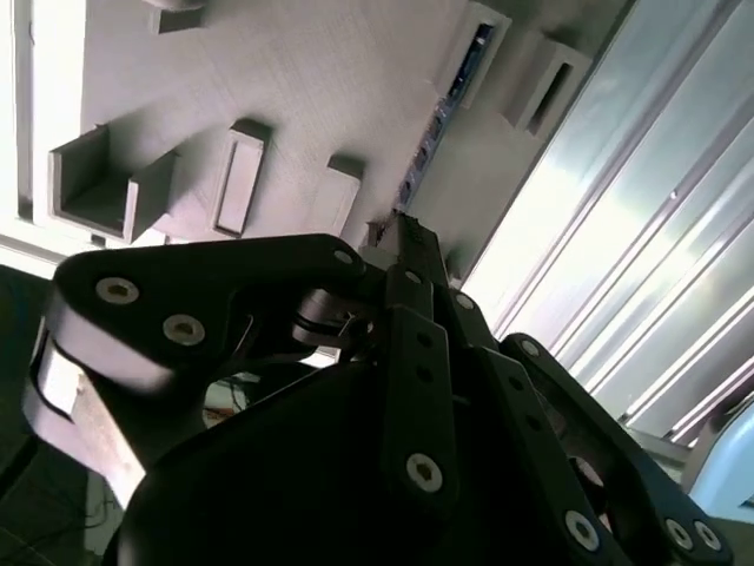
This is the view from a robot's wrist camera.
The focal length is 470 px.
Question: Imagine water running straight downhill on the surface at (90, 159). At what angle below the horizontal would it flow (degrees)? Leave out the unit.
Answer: 87

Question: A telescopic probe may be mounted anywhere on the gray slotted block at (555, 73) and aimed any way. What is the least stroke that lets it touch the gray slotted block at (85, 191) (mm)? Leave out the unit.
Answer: 154

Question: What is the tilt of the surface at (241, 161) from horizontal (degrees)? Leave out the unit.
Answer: 3

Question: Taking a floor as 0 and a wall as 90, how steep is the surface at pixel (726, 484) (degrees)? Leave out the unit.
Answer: 3

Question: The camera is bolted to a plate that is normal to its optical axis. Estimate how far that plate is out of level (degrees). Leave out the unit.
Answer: 33

